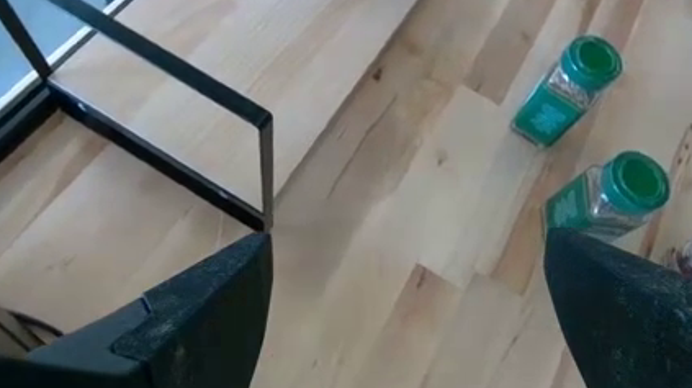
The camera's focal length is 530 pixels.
Input: If the fingers spread to 3 centimeters, is the dark-lidded jar located at (586, 67) too wide for them?
Output: Yes
Input: Direction check: does moving the dark-lidded jar located at (586, 67) to the wooden board located at (414, 359) mean going left or right in the image?
Output: Left
